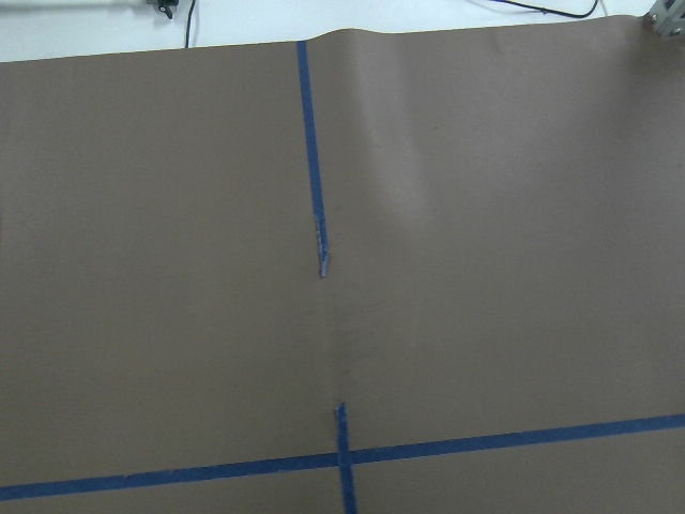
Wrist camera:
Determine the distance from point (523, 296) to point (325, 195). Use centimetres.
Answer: ~19.3 centimetres
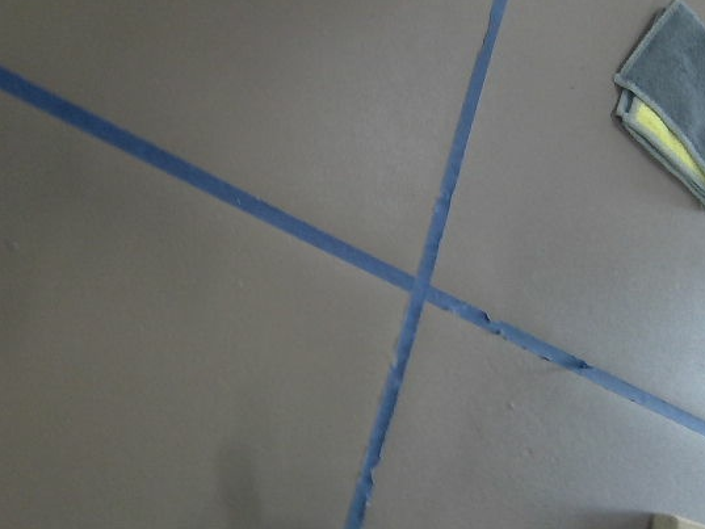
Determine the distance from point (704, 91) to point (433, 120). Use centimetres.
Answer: ~25.6 centimetres
